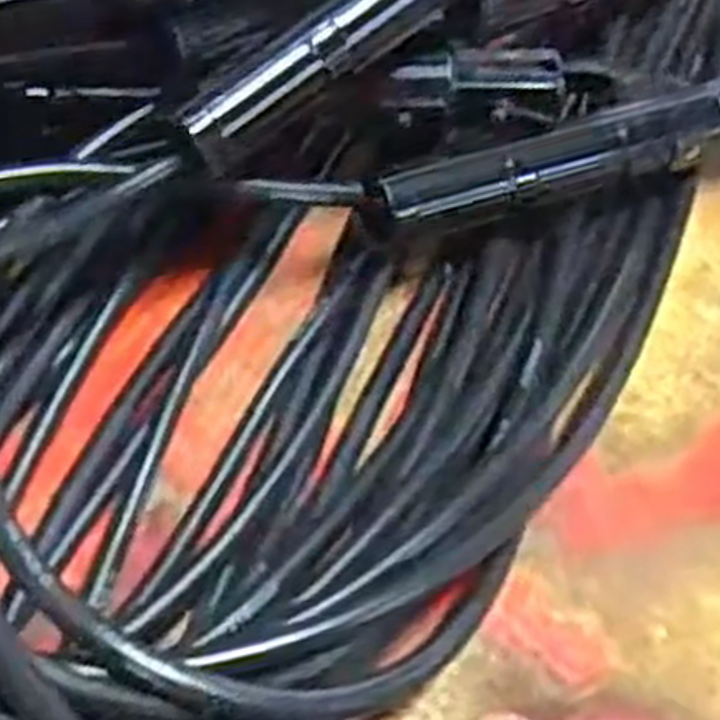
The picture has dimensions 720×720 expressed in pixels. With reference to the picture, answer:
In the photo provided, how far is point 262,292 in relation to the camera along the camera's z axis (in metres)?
0.460

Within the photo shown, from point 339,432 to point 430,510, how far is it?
0.055 metres

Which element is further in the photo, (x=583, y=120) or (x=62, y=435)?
(x=583, y=120)

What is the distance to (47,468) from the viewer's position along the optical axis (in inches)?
15.70

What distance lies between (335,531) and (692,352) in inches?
6.60

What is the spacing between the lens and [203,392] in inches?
16.81

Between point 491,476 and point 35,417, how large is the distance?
152 mm

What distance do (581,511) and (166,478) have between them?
140mm

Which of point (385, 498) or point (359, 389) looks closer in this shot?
point (385, 498)

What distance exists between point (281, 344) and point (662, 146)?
0.167 meters

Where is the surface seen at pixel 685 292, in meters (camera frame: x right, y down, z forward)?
(0.129, -0.027, 0.489)

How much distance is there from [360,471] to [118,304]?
0.357 feet

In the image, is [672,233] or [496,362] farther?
[672,233]

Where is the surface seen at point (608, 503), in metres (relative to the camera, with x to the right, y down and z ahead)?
(0.084, 0.048, 0.430)

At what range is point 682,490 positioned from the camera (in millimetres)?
436

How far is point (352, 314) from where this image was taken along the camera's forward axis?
437 mm

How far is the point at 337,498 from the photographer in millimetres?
404

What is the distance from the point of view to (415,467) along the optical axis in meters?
0.400

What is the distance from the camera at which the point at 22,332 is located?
419 millimetres

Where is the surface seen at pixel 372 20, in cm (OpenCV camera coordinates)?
(0.4, -11.4, 40.1)

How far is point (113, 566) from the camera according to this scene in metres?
0.386
